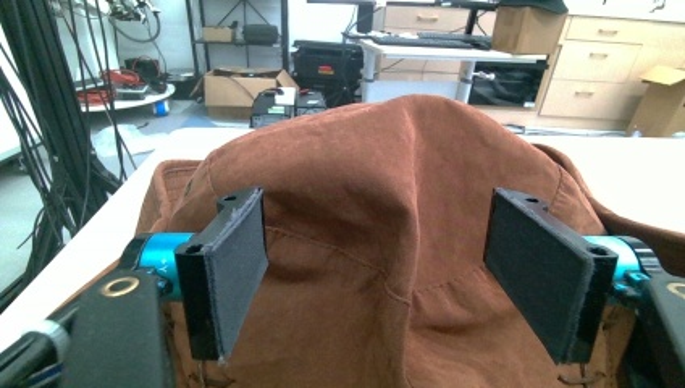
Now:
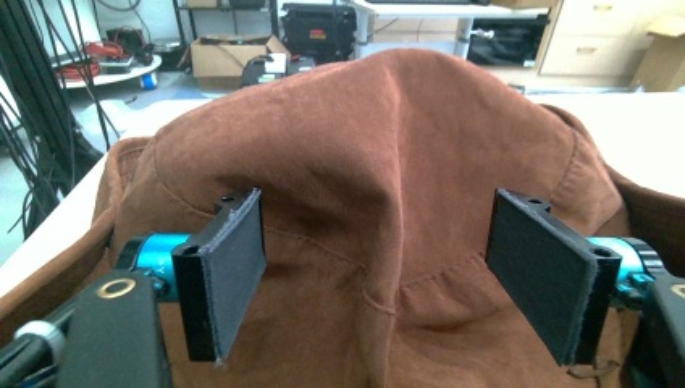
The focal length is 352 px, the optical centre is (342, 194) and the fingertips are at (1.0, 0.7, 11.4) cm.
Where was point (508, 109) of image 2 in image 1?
[504, 147]
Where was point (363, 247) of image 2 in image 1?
[384, 255]
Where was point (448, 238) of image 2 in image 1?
[453, 253]
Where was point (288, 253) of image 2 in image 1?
[318, 260]
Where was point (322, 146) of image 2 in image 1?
[355, 170]
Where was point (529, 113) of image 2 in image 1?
[522, 151]
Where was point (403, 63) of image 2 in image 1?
[418, 107]
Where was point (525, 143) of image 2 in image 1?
[519, 175]
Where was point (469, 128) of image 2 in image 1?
[472, 161]
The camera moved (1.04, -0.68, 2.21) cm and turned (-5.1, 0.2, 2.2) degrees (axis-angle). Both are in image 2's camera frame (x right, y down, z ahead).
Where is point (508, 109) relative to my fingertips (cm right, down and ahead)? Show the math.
Same point in image 1: (504, 147)
Lens distortion: small
With the camera's turn undone = (504, 147) rotated by (5.1, -0.2, -2.2) degrees = (503, 108)
Disparity in x = 503 − 508 = -5 px, too small to triangulate
Estimated depth ≈ 15.9 cm
Right of the camera = (x − centre x) × depth ÷ focal length = (508 − 342) × 15.9 ÷ 352 = 7.5 cm
Down from the camera = (y − centre y) × depth ÷ focal length = (109 − 194) × 15.9 ÷ 352 = -3.8 cm
From the fingertips = (right, down, depth) − fingertips = (7.5, -3.8, 15.9) − (1.0, 0.7, 11.4) = (6.5, -4.5, 4.5) cm
Between the fingers? no
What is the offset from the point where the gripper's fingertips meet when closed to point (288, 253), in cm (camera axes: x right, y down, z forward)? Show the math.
Same point in image 1: (318, 260)
Lens distortion: small
With the camera's turn undone = (318, 260) rotated by (5.1, -0.2, -2.2) degrees = (319, 229)
Disparity in x = 319 − 288 = 31 px
Pixels from centre = 319 − 342 = -23 px
Depth = (focal length × move right − pixels from centre × move ahead) ÷ disparity = (352 × 1.04 − (-23) × 2.21) ÷ 31 = (366.08 − (-50.83)) ÷ 31 = 416.91 ÷ 31 = 13.4 cm
Right of the camera = (x − centre x) × depth ÷ focal length = (288 − 342) × 13.4 ÷ 352 = -2.1 cm
Down from the camera = (y − centre y) × depth ÷ focal length = (253 − 194) × 13.4 ÷ 352 = 2.2 cm
From the fingertips = (right, down, depth) − fingertips = (-2.1, 2.2, 13.4) − (1.0, 0.7, 11.4) = (-3.1, 1.5, 2.0) cm
Between the fingers? no
